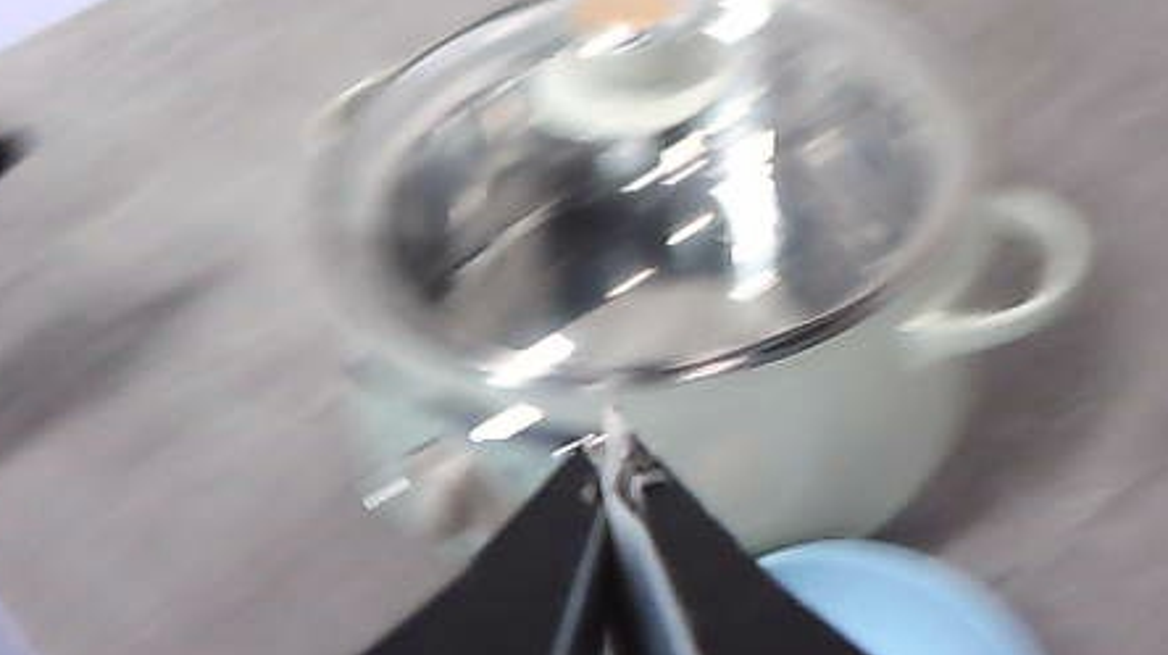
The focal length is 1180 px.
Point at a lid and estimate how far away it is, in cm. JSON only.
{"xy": [658, 172], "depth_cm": 51.0}
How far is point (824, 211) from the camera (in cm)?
48.3
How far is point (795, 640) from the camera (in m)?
0.087
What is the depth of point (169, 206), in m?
0.678
